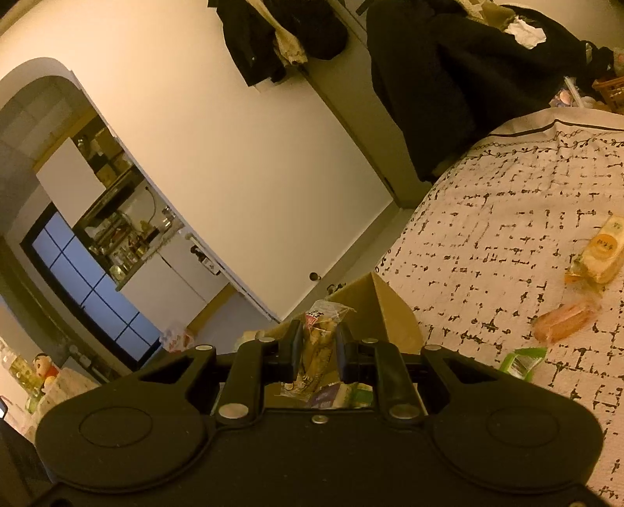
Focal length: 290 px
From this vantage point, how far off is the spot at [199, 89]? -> About 107.6 centimeters from the camera.
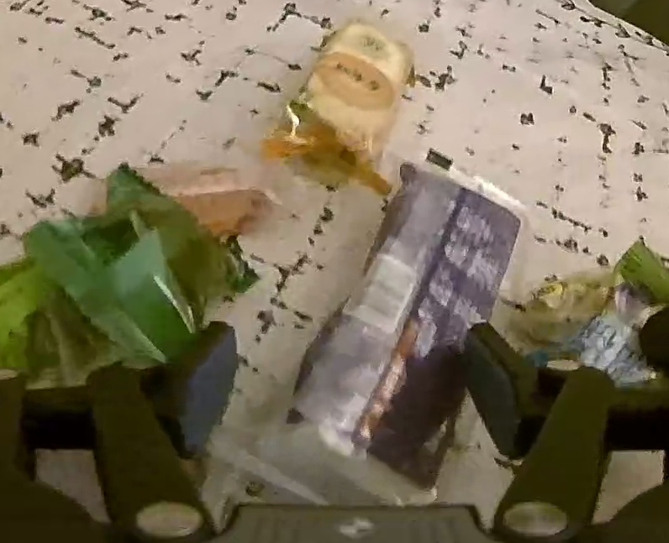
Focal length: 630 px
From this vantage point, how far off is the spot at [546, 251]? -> About 22.4 centimeters from the camera.
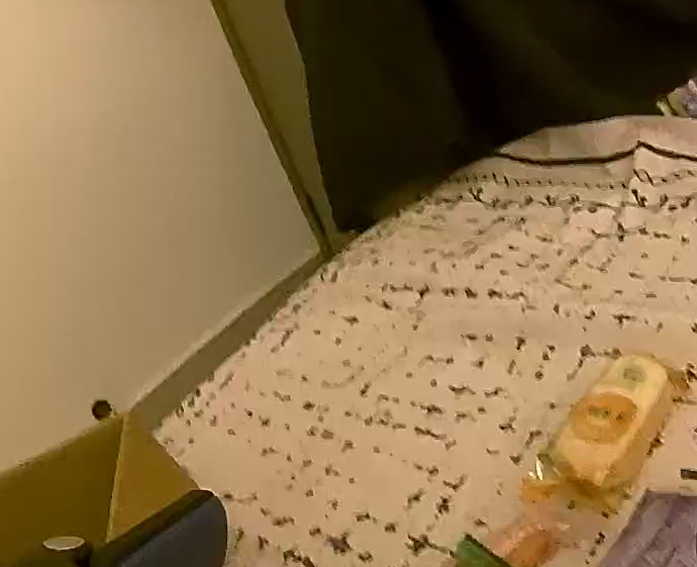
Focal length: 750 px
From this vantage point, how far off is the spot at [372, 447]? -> About 41.6 centimeters from the camera.
